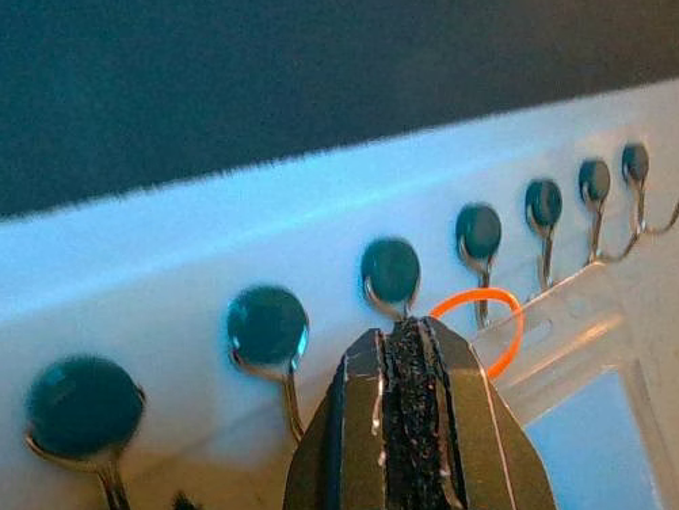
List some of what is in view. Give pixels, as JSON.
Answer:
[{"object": "clear plastic tag holder", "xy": [588, 398]}, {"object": "orange ring", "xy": [477, 332]}]

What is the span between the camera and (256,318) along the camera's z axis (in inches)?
4.75

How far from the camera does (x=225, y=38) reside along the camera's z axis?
0.123 metres

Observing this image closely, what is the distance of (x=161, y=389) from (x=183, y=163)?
4.6 cm

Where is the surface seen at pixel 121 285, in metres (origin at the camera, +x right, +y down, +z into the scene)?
(-0.042, 0.006, 0.105)

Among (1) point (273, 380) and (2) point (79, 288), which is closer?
(2) point (79, 288)

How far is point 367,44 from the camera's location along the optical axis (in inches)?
5.83

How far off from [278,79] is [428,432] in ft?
0.295

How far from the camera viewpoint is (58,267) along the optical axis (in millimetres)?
99

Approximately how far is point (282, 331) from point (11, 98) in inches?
2.69

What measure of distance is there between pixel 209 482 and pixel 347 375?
0.051 m

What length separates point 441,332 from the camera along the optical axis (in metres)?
0.096

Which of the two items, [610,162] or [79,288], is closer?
[79,288]

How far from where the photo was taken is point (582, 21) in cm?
21.6

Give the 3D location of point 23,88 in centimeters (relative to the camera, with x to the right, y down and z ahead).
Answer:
(-5.6, -2.9, 9.8)

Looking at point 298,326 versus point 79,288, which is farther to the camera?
point 298,326

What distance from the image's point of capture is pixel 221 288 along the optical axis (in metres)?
0.118

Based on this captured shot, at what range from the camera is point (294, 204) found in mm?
131
